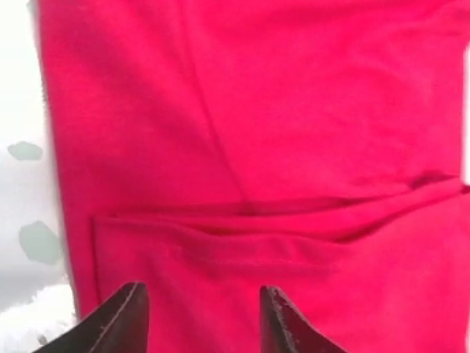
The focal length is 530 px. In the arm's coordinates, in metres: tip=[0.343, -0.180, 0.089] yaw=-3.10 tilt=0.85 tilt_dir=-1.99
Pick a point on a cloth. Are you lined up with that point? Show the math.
Cloth: pixel (257, 34)
Spot straight below the gripper: (126, 251)
Error right in the image ≈ 0.058 m
Error up in the image ≈ 0.089 m
Image right, in the arm's axes = (cos(yaw), sin(yaw)) = (cos(-3.10), sin(-3.10)) = (-0.999, -0.042)
Image up, in the arm's axes = (-sin(yaw), cos(yaw)) = (0.042, -0.999)
Move = error right × image right + error up × image up = 0.058 × (-0.999, -0.042) + 0.089 × (0.042, -0.999) = (-0.054, -0.091) m
Goal = tip + move = (0.343, -0.180) + (-0.054, -0.091) = (0.289, -0.271) m
Distance to move = √((-0.054)² + (-0.091)²) = 0.106 m
Lined up (within 0.02 m)? 0.106 ≥ 0.02, so no
